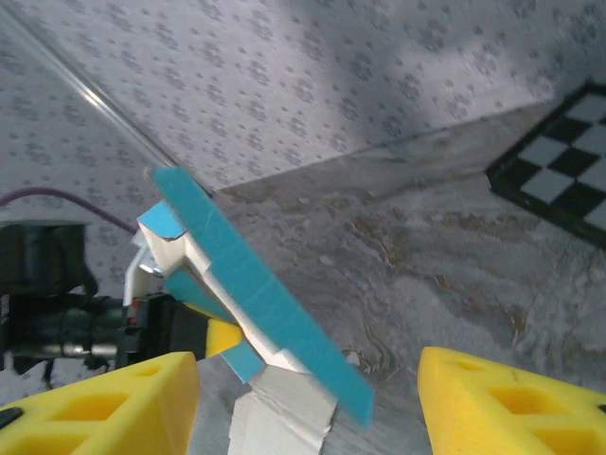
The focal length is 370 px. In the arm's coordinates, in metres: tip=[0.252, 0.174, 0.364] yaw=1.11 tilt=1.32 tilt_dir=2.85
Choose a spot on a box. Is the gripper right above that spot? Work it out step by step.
Box: at (247, 275)
Going straight down, the gripper lands: below the picture
Error right in the picture ≈ -0.029 m
Error up in the picture ≈ 0.048 m
Picture right, in the arm's axes = (cos(yaw), sin(yaw)) = (cos(1.11), sin(1.11)) = (0.445, 0.896)
Picture up, in the arm's axes = (-sin(yaw), cos(yaw)) = (-0.896, 0.445)
Move = error right × picture right + error up × picture up = -0.029 × (0.445, 0.896) + 0.048 × (-0.896, 0.445) = (-0.056, -0.005) m
Target = tip + move = (0.252, 0.174) + (-0.056, -0.005) = (0.196, 0.169) m
Distance to move = √((-0.056)² + (-0.005)²) = 0.056 m
Lined up (within 0.02 m)? 0.056 ≥ 0.02, so no
